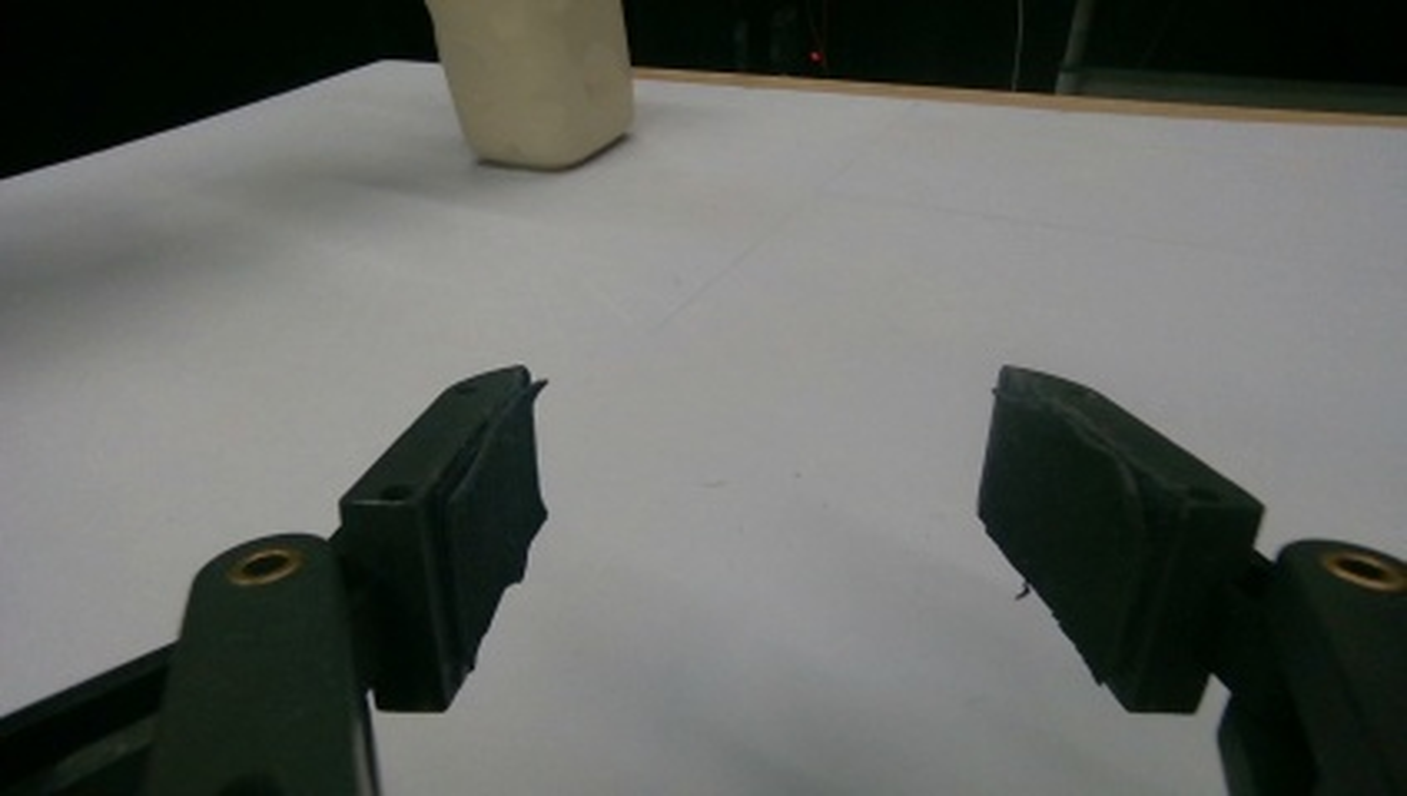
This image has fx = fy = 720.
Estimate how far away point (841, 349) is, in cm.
23.2
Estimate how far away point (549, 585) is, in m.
0.17
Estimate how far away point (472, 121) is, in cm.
38.6
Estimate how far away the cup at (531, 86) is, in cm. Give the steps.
Real size ≈ 9.6 cm
Edges: (449, 86), (632, 86)
Size in the image = 632 - 449 = 183 px
Depth = focal length · real size / size in the image = 720 · 9.6 / 183 = 37.8 cm
